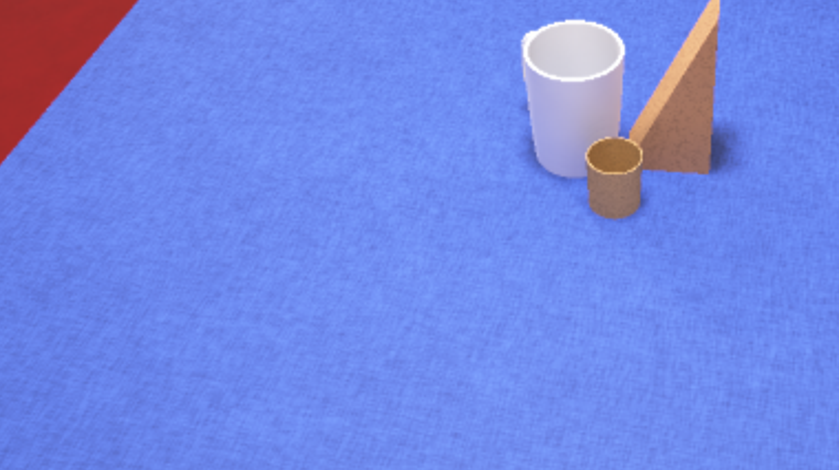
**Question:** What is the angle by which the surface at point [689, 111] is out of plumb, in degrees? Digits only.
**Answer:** 0

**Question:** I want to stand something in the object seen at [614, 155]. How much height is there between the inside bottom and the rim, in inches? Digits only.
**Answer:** 1.7

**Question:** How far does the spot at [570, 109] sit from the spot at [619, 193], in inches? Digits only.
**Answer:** 2.9

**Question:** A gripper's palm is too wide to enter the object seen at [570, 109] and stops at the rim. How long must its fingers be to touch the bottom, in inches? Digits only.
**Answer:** 3.9

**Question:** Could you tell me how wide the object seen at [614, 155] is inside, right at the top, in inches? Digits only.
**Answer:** 1.6

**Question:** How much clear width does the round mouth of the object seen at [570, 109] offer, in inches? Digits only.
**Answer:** 2.8

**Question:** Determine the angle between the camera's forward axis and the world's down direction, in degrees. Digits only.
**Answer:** 46

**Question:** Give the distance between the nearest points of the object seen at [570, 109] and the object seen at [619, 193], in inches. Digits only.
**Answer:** 0.4

